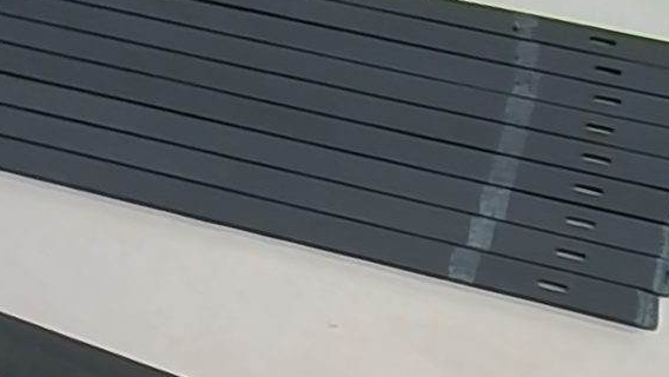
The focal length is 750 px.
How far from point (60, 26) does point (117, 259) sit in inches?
5.53

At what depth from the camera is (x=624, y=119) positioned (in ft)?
1.152

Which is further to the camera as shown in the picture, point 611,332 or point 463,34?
point 463,34

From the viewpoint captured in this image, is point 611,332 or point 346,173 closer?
point 611,332

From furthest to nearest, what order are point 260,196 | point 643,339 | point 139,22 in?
point 139,22
point 260,196
point 643,339

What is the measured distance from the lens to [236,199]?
34.6 cm

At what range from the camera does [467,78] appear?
365 mm

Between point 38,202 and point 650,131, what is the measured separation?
11.22 inches

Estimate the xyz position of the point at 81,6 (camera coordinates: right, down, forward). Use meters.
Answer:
(-0.135, -0.097, 0.391)

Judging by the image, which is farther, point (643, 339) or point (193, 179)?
point (193, 179)

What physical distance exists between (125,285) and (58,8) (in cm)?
16.5

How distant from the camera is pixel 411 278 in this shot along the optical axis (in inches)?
12.83

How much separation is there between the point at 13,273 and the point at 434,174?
19.0 cm

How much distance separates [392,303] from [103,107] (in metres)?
0.172

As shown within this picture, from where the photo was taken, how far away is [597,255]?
32.6 cm

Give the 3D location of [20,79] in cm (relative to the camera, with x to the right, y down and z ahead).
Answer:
(-15.9, -5.5, 37.4)

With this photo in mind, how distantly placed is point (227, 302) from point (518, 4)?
0.208 meters

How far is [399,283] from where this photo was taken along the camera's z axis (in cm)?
32.5

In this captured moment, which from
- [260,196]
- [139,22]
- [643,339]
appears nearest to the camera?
[643,339]

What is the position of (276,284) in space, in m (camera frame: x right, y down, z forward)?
(-0.025, 0.041, 0.326)

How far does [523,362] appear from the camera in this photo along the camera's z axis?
31.2 cm

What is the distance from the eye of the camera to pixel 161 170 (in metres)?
0.351

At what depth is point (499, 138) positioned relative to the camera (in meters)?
0.348
